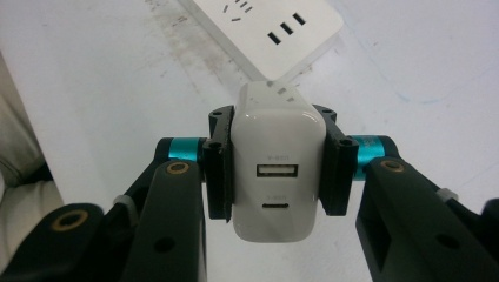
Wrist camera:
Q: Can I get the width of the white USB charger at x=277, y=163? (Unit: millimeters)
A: Best guess: 31 mm.
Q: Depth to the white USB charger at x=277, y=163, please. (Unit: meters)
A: 0.090 m from the camera.
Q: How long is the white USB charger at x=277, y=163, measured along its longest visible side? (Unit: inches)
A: I make the white USB charger at x=277, y=163 about 2.5 in.
